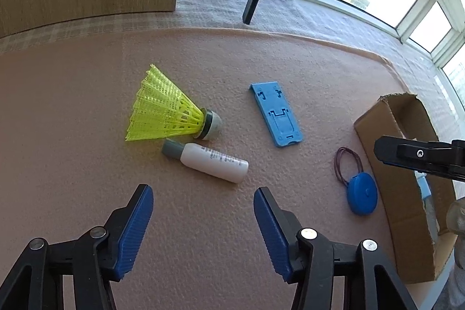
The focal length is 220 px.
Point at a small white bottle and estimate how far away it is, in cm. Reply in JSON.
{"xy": [213, 164], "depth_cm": 17.4}
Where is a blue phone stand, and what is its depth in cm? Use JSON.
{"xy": [275, 113], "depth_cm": 22.6}
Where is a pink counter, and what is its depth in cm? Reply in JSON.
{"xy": [23, 155], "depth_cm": 15.7}
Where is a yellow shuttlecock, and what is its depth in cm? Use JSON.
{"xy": [166, 116], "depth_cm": 16.0}
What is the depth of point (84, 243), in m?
0.066
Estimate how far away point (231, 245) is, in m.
0.161
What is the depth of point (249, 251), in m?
0.160
